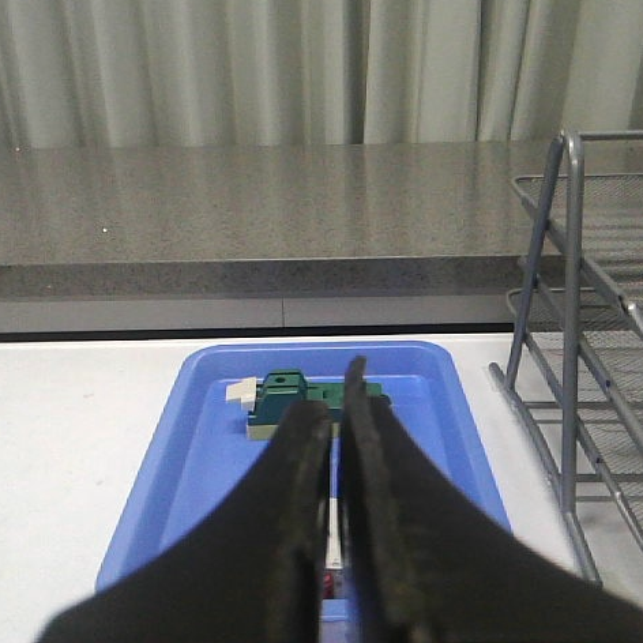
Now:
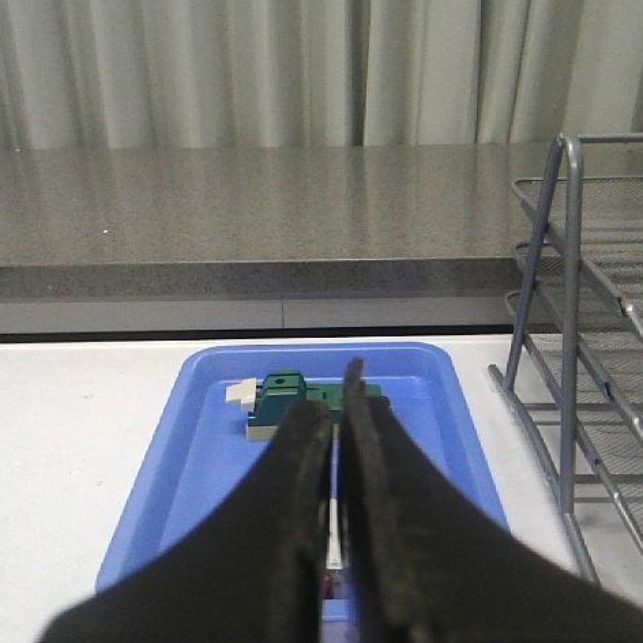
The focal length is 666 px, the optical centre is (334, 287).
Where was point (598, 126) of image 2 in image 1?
[598, 123]
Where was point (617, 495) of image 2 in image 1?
[619, 494]
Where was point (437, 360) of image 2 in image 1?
[438, 358]
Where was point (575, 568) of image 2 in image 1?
[577, 568]
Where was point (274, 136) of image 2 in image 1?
[274, 135]
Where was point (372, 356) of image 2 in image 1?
[373, 354]
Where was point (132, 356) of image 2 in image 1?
[132, 355]
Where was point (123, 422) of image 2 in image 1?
[123, 422]
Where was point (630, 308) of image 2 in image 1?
[631, 306]
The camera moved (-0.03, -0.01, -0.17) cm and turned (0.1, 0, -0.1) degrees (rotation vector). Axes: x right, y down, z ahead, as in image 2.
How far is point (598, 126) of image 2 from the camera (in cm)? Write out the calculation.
Match in image 1: (598, 123)
Lens distortion: small
Corrected for the turn = (598, 123) rotated by (-0.1, 0, 0.1) degrees = (598, 125)
Disparity in y = 125 - 126 = -1 px, too small to triangulate
Depth ≈ 126.4 cm
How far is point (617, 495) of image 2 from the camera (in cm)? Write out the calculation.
Match in image 1: (619, 494)
Lens distortion: small
Corrected for the turn = (619, 494) rotated by (-0.1, 0, 0.1) degrees = (619, 496)
Disparity in x = 619 - 617 = 2 px, too small to triangulate
Depth ≈ 41.6 cm
